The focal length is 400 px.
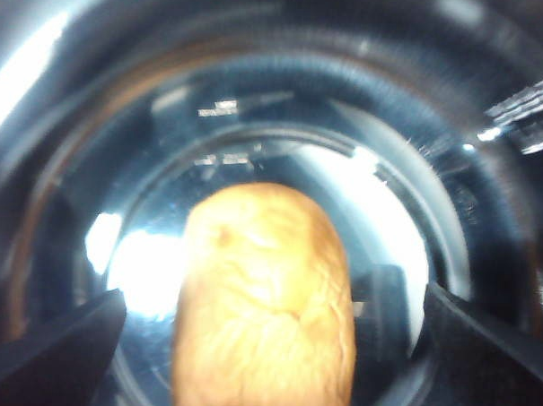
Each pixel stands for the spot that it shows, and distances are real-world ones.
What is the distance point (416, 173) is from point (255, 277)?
0.282ft

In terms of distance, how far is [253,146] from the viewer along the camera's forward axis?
17.2 cm

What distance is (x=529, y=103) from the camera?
10.8 cm

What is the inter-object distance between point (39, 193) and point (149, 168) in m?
0.040

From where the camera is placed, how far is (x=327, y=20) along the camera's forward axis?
0.120 m

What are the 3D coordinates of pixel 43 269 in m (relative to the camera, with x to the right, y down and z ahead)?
(-0.083, 0.024, 0.150)

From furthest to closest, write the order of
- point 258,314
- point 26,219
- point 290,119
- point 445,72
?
point 290,119 > point 26,219 > point 445,72 > point 258,314

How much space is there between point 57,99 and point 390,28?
0.326ft

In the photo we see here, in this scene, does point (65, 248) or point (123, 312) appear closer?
point (123, 312)

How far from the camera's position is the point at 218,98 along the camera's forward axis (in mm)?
152

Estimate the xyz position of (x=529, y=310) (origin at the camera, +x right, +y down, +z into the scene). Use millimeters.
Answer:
(82, 34, 128)

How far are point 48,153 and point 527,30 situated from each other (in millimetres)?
141

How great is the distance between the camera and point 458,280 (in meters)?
0.154

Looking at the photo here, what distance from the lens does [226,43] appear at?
0.435 ft

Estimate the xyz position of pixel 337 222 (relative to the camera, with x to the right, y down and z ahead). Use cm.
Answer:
(2.8, 0.8, 17.1)

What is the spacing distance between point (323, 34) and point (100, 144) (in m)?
0.086

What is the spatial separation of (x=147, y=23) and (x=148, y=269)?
0.312 feet

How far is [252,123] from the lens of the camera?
166mm

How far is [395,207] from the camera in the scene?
0.553 feet

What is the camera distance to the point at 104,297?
4.26 inches

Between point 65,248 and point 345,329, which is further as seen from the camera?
point 65,248

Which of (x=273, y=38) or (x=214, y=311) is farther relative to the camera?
(x=273, y=38)

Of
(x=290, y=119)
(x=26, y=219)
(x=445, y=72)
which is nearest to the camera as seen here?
(x=445, y=72)
